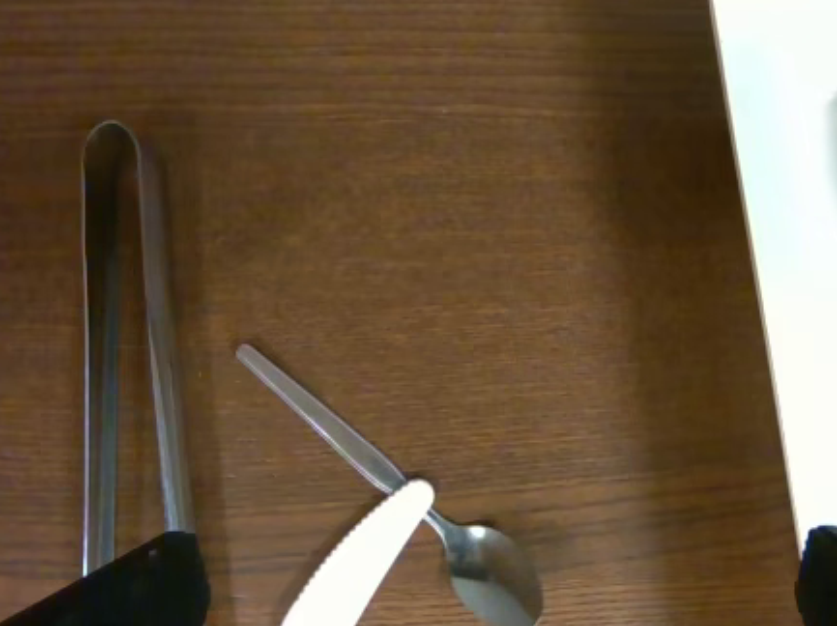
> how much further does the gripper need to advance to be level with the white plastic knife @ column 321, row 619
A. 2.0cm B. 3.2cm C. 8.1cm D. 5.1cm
C.
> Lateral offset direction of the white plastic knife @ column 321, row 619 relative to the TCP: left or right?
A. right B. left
B.
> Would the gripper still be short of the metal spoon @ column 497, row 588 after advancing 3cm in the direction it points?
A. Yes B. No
A.
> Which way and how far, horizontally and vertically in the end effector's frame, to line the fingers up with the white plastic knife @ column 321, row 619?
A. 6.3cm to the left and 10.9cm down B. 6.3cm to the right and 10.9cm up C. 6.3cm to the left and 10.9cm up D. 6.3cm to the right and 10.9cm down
A.
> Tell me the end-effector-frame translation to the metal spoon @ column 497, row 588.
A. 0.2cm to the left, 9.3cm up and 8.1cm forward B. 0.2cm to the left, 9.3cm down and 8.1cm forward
B.
